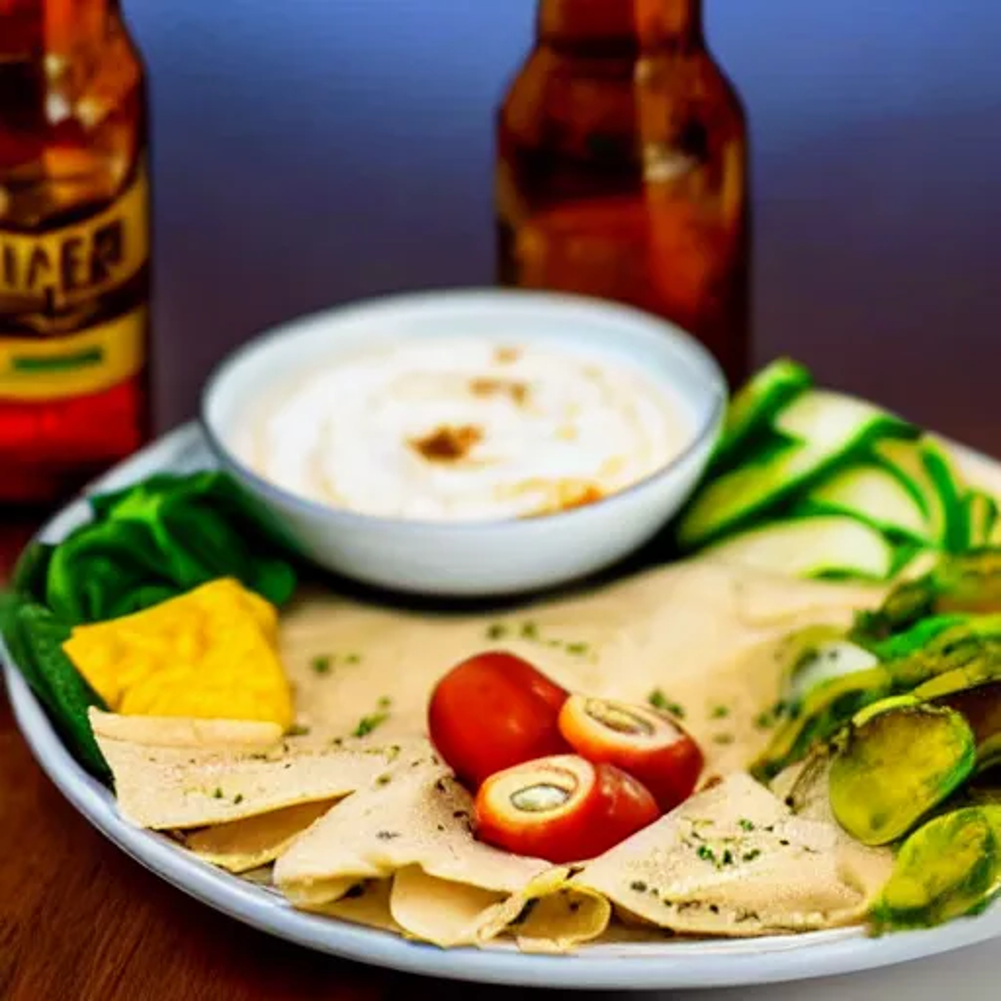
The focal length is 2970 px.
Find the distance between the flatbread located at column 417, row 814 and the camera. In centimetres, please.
57.6
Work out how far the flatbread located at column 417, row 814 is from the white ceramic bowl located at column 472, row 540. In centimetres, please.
11.0
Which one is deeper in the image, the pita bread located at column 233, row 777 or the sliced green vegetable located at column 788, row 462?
sliced green vegetable
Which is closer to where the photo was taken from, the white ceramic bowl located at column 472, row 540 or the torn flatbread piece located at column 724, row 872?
torn flatbread piece
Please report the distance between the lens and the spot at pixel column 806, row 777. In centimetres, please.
59.5
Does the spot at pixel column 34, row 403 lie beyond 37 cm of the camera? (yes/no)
Yes.
